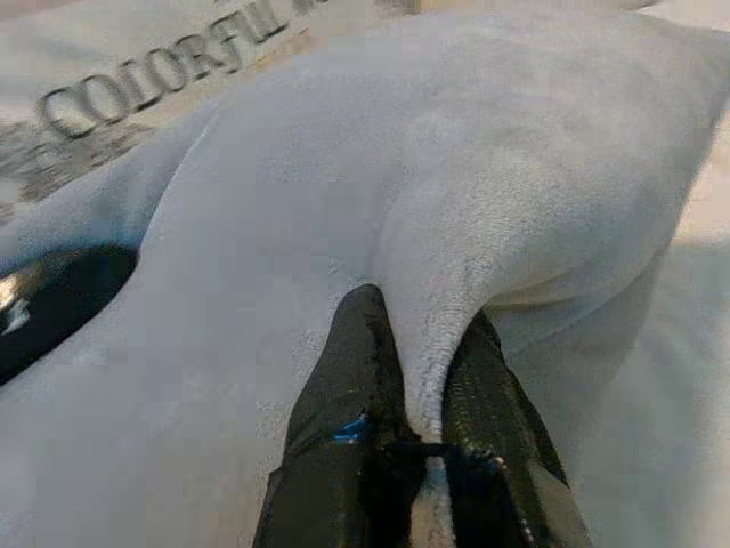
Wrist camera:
**Question:** Tell me how far into the scene the surface at (177, 296) sits, measured from the camera. A rough figure will do.
**Answer:** The surface at (177, 296) lies at roughly 132 millimetres from the camera.

**Question:** How far is the surface at (242, 175) from where the picture was taken? A rough figure will do.
**Answer:** The camera depth at the surface at (242, 175) is 141 millimetres.

**Question:** In terms of distance to the camera, which is greater: the surface at (586, 214) or the surface at (469, 332)?
**Answer:** Of the surface at (586, 214) and the surface at (469, 332), the one sitting further away is the surface at (586, 214).

**Question:** For this image, determine the depth of the surface at (137, 266). A rough figure will do.
**Answer:** The z-distance from the camera to the surface at (137, 266) is 150 millimetres.

